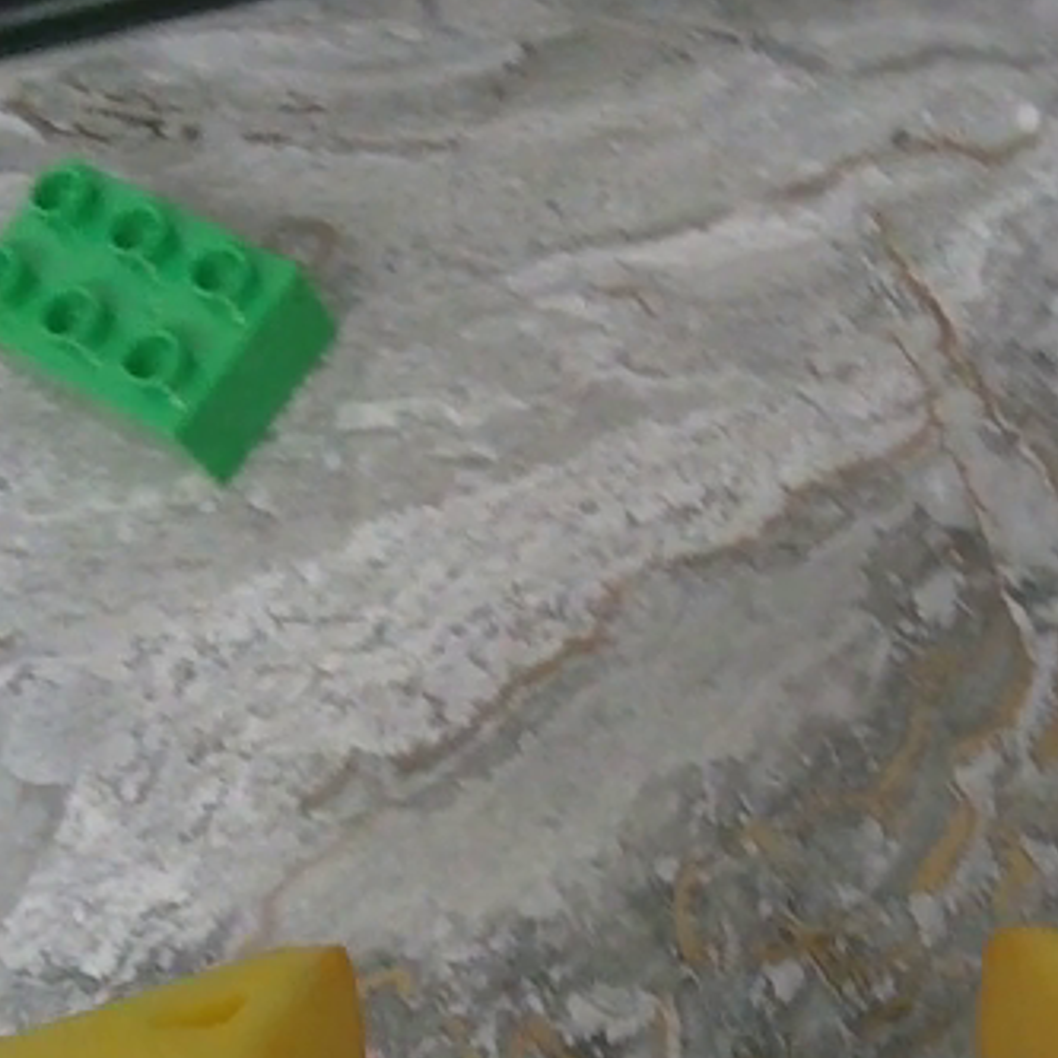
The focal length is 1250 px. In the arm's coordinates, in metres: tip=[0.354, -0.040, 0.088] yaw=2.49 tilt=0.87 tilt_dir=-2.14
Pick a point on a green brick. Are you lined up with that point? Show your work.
Green brick: pixel (138, 316)
Spot straight below the gripper: (722, 1034)
Offset right in the picture ≈ -0.082 m
Offset up in the picture ≈ 0.100 m
Picture right, in the arm's axes = (cos(yaw), sin(yaw)) = (cos(2.49), sin(2.49)) = (-0.795, 0.606)
Picture up, in the arm's axes = (-sin(yaw), cos(yaw)) = (-0.606, -0.795)
Move = offset right × picture right + offset up × picture up = -0.082 × (-0.795, 0.606) + 0.100 × (-0.606, -0.795) = (0.005, -0.129) m
New position = tip + move = (0.354, -0.040) + (0.005, -0.129) = (0.359, -0.169) m
Distance to move = √(0.005² + (-0.129)²) = 0.129 m
Lined up (within 0.02 m)? 0.129 ≥ 0.02, so no
